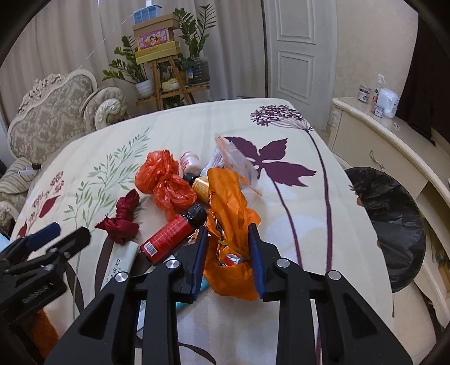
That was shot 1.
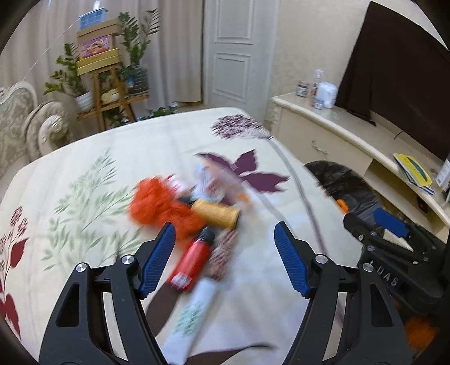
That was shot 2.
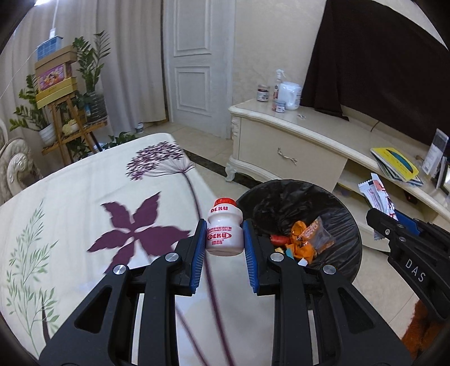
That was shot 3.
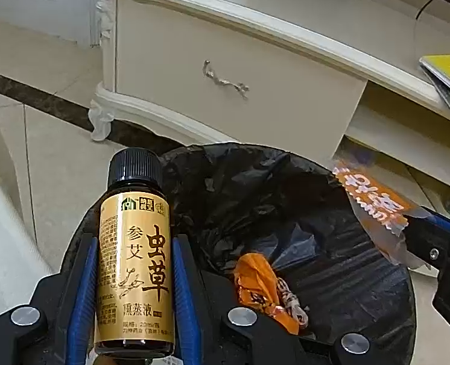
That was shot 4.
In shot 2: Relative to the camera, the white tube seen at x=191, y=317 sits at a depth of 11.4 centimeters.
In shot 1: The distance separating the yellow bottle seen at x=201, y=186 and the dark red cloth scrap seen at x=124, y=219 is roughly 9.3 centimeters.
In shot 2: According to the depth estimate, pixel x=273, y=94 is 146.4 centimeters from the camera.
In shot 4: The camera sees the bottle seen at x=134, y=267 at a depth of 10.3 centimeters.
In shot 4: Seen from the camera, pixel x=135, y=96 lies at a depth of 96.6 centimeters.
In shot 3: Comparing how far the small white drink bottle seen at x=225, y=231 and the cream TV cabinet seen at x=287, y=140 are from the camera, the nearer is the small white drink bottle.
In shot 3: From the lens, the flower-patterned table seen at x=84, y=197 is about 22.2 centimeters away.
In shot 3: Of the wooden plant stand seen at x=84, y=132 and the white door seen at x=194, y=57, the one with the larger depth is the white door.
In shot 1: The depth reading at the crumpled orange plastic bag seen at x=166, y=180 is 17.4 centimeters.
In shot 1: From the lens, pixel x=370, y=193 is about 30.9 centimeters away.
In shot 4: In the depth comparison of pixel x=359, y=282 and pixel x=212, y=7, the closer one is pixel x=359, y=282.
